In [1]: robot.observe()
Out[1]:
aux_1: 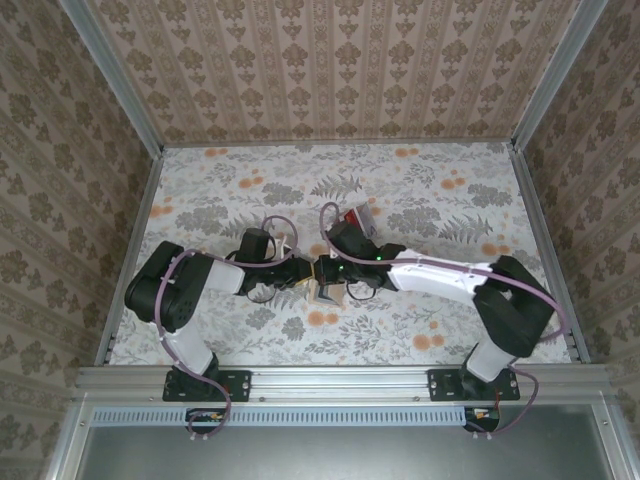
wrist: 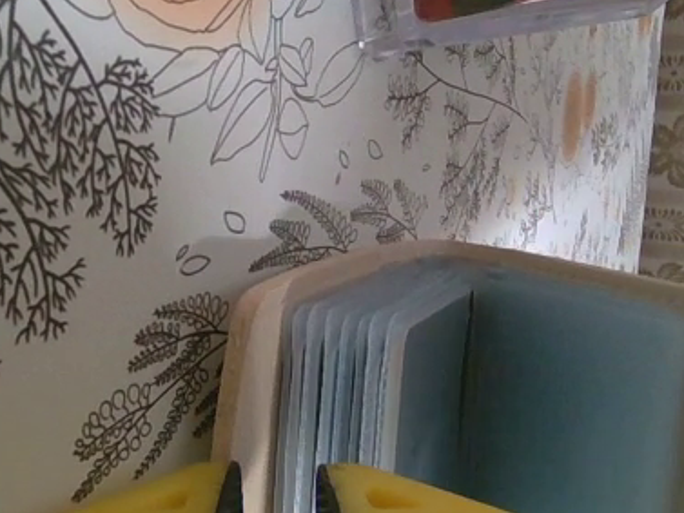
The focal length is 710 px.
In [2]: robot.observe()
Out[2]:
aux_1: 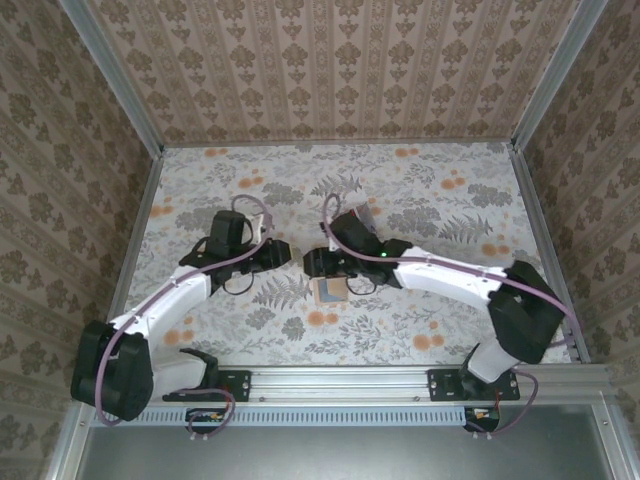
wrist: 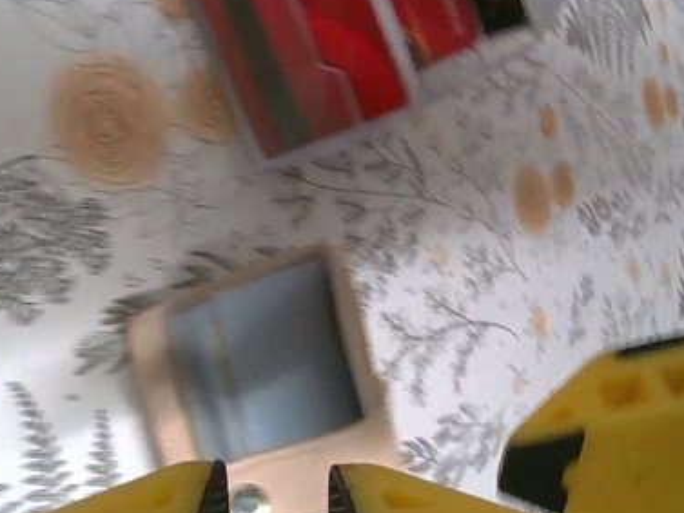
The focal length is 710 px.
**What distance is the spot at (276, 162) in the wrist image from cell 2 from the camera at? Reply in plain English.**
Approximately 24.8 cm.

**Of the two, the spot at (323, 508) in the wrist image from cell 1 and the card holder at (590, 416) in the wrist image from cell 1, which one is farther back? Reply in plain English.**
The more distant is the card holder at (590, 416) in the wrist image from cell 1.

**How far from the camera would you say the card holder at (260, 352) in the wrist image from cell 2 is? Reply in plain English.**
It's roughly 21.5 cm from the lens.

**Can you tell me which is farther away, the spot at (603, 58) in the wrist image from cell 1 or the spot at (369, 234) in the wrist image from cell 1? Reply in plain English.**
Probably the spot at (603, 58) in the wrist image from cell 1.

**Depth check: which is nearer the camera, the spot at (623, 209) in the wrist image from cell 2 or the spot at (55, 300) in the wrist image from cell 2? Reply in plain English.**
The spot at (55, 300) in the wrist image from cell 2 is nearer the lens.

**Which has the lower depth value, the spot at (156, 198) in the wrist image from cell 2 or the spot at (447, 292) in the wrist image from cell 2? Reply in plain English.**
The spot at (156, 198) in the wrist image from cell 2, it seems.

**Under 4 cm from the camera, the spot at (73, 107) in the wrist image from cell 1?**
No.

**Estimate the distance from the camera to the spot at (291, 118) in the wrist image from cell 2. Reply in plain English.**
24.0 cm from the camera.

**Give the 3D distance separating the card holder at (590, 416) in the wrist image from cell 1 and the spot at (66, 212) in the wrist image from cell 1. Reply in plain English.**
Close to 9.6 cm.

